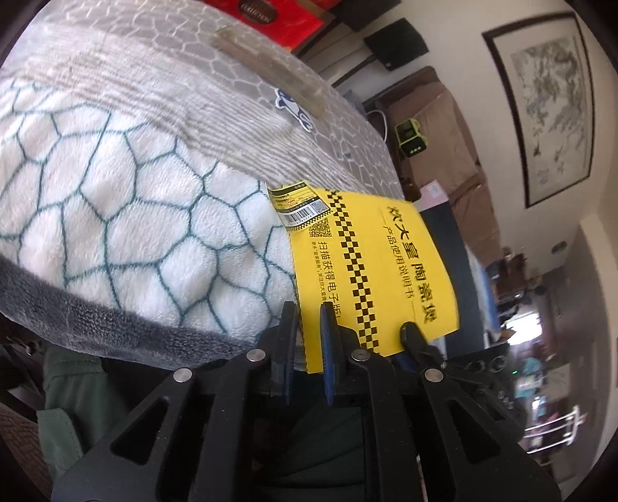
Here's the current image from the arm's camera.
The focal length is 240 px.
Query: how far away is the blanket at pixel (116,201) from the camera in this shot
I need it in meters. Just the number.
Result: 0.078
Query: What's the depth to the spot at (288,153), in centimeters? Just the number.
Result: 18.1
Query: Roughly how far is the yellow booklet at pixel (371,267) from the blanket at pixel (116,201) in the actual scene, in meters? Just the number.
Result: 0.151
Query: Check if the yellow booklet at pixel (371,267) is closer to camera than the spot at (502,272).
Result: yes
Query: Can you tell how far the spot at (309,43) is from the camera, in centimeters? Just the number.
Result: 66.6
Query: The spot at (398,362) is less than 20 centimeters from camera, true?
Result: yes
